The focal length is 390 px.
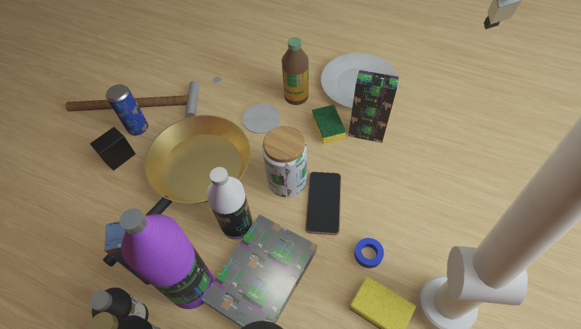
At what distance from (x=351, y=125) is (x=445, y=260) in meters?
0.355

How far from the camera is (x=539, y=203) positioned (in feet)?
1.264

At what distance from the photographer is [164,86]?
106.3 centimetres

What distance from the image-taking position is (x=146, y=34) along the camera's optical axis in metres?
1.184

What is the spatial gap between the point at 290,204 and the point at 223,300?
0.246 m

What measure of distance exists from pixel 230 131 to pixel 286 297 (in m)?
0.417

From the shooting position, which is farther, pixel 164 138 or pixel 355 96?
pixel 164 138

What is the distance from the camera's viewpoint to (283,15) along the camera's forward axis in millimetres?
1210

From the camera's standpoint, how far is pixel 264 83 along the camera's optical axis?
1053 mm

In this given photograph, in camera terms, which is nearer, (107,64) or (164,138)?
(164,138)

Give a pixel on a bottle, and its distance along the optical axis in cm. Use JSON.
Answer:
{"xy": [229, 204], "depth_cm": 68.9}

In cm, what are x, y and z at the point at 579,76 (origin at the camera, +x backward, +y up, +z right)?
(-102.5, 23.3, 76.3)

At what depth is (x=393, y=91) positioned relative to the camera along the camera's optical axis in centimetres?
78.5

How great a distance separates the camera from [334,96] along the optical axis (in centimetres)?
99.6

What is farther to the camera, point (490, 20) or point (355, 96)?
point (355, 96)

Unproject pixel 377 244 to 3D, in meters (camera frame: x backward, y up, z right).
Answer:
(-0.775, -0.160, 0.173)

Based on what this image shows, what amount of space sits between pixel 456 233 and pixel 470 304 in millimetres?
232

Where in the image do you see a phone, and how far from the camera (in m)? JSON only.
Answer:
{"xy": [323, 203], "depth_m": 0.840}

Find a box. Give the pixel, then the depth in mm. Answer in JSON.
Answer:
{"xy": [372, 105], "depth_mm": 834}

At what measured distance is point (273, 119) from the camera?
97.9 centimetres
